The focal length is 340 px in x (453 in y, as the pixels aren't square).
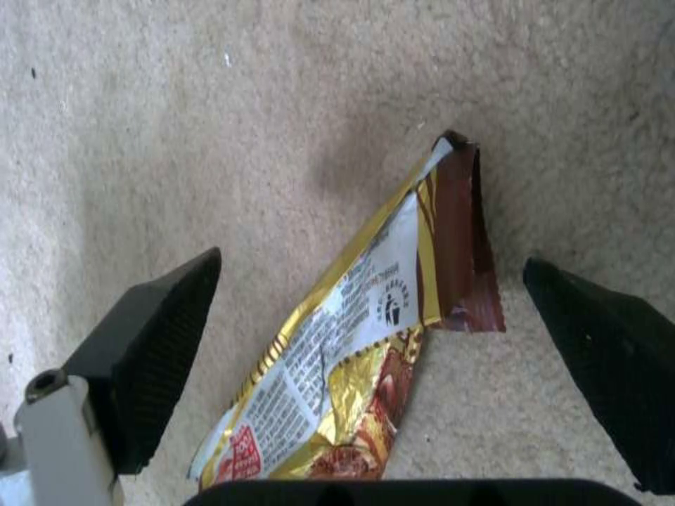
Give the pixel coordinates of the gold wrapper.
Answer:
[366, 329]

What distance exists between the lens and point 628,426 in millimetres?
79

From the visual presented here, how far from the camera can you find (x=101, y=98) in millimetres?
261

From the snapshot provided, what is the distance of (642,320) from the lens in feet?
0.265

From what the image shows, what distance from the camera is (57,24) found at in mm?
284

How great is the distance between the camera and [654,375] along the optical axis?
0.240ft

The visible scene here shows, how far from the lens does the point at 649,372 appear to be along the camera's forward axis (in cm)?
7.4
